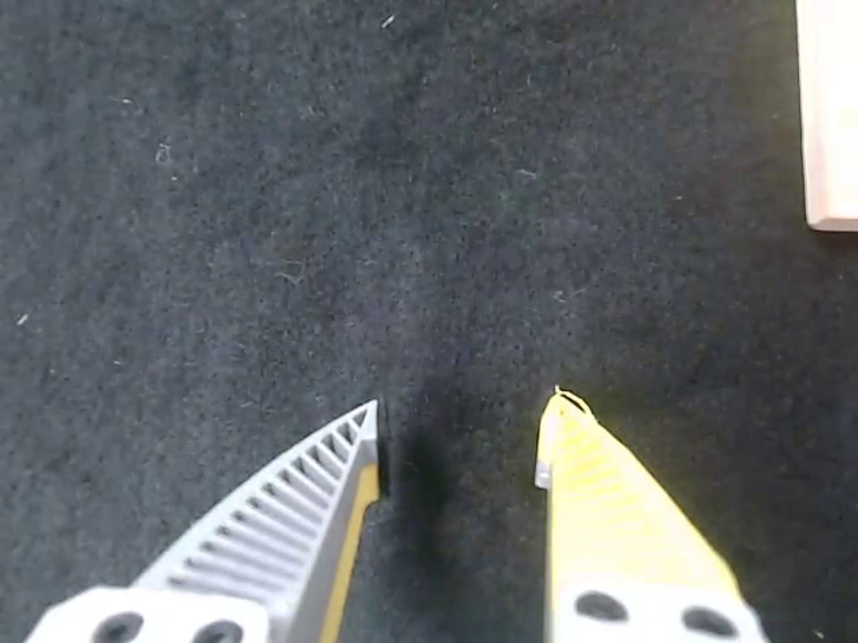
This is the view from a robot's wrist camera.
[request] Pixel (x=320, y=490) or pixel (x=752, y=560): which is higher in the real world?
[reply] pixel (x=320, y=490)
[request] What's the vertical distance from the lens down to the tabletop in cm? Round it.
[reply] 14
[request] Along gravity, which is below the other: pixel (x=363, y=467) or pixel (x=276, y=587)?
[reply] pixel (x=363, y=467)
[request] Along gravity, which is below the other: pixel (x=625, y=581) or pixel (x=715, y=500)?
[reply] pixel (x=715, y=500)
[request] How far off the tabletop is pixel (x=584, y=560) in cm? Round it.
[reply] 5
